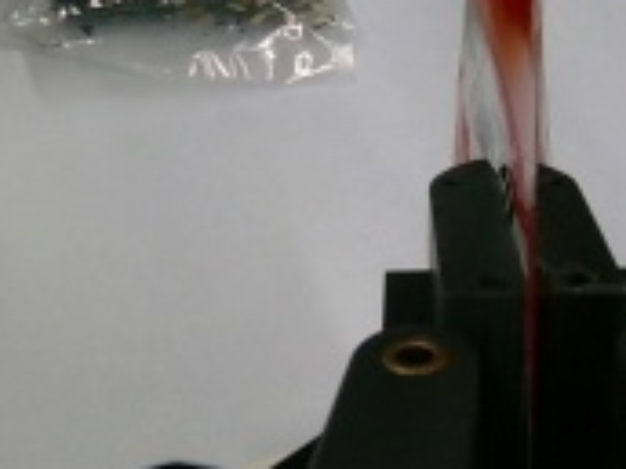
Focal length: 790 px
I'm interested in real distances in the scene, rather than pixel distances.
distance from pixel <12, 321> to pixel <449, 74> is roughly 231mm
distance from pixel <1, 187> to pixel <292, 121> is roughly 134mm
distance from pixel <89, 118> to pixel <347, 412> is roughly 358mm
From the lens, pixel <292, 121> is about 389mm away.
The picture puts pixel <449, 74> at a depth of 401mm.
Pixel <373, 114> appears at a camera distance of 389mm.
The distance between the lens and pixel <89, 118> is 399mm.
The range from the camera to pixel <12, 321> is 340mm.
